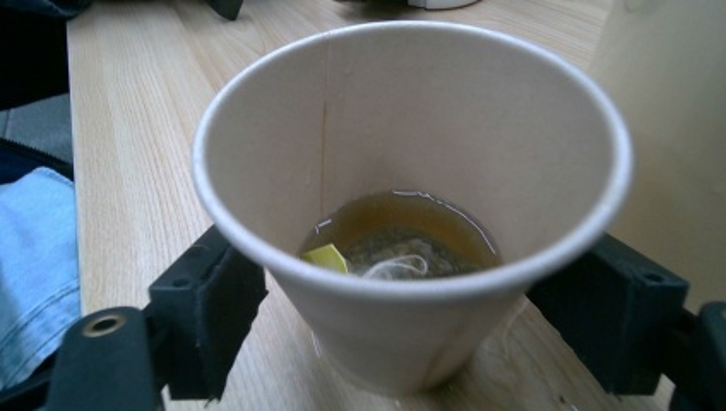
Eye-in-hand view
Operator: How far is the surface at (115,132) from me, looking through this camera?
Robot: 211 mm
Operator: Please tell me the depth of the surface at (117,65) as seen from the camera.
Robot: 265 mm
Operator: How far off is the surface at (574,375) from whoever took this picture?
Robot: 110 mm
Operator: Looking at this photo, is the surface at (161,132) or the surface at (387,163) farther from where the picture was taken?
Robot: the surface at (161,132)
